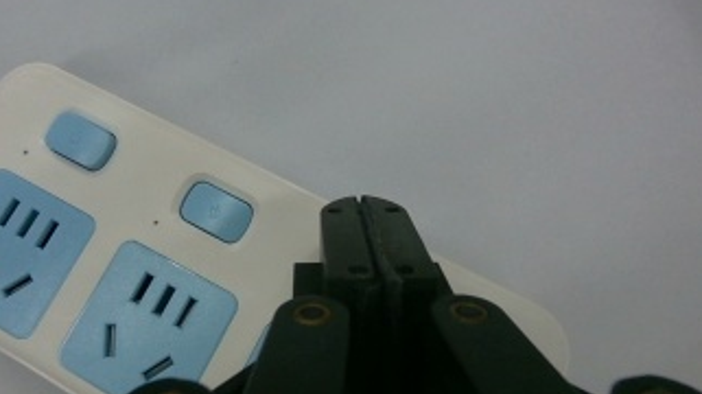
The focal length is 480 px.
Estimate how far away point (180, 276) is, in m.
0.117
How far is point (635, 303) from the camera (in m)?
0.143
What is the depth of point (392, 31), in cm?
16.4
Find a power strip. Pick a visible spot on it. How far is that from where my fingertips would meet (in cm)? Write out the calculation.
Where the fingertips would meet: at (362, 235), depth ≈ 11.4 cm
Power strip: at (97, 241), depth ≈ 12.0 cm
Forward = object depth − fingertip depth = 12.0 − 11.4 = 0.6 cm
Right of the fingertips ≈ -6.6 cm
Down from the fingertips ≈ 0.2 cm
Distance = √(forward² + right² + down²) = √(0.6² + (-6.6)² + 0.2²) = 6.6 cm
